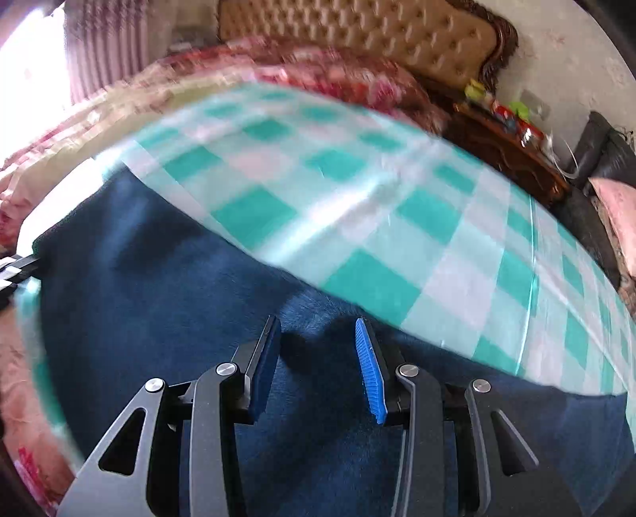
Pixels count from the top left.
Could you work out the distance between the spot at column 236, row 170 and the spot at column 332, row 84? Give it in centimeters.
~52.1 centimeters
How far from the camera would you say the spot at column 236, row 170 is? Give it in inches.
~8.8 inches
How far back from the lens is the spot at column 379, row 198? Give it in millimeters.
~216 millimeters
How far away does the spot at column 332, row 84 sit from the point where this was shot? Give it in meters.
~0.540 meters
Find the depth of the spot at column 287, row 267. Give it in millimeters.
~162 millimeters
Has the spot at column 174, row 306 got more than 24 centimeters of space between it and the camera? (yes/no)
No
